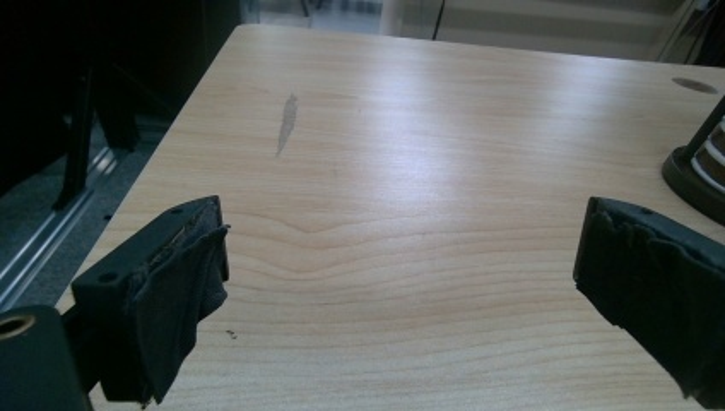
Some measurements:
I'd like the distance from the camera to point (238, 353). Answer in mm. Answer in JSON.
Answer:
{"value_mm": 129}
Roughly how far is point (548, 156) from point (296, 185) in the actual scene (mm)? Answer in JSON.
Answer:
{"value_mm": 181}
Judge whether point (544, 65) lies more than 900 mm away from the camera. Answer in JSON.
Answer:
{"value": false}
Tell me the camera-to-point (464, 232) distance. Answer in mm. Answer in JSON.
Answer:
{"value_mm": 192}
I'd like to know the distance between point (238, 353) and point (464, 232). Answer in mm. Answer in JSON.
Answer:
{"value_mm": 121}
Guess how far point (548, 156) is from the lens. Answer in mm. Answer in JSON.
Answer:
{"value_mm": 266}
